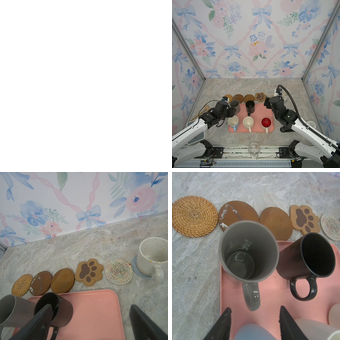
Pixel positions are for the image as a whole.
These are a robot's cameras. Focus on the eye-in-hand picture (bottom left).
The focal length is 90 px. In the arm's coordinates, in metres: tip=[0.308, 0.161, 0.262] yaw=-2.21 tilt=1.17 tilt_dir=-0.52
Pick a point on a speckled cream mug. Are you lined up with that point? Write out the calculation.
Speckled cream mug: pixel (155, 256)
Spot straight below the gripper: (111, 327)
Gap right in the picture ≈ 0.192 m
Gap up in the picture ≈ 0.195 m
Picture right, in the arm's axes = (cos(yaw), sin(yaw)) = (cos(-2.21), sin(-2.21)) = (-0.597, -0.803)
Picture up, in the arm's axes = (-sin(yaw), cos(yaw)) = (0.803, -0.597)
Move = gap right * picture right + gap up * picture up = 0.192 * (-0.597, -0.803) + 0.195 * (0.803, -0.597) = (0.042, -0.271) m
New position = tip + move = (0.308, 0.161) + (0.042, -0.271) = (0.350, -0.110) m
Length of the move = sqrt(0.042^2 + (-0.271)^2) = 0.274 m
Lined up (within 0.02 m)? 0.274 >= 0.02, so no
